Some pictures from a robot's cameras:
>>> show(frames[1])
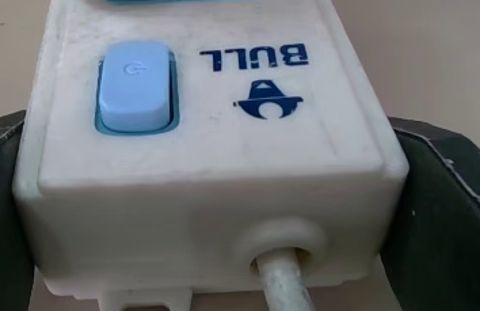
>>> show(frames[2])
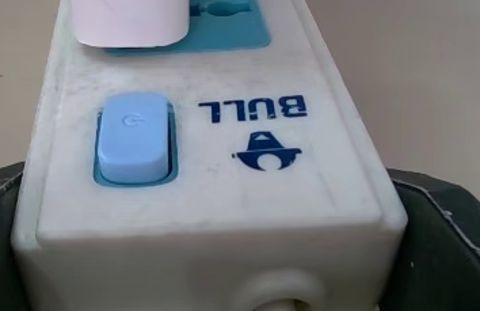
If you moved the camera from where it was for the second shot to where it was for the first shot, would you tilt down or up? down
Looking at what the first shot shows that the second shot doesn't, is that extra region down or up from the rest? down
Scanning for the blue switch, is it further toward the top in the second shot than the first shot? no
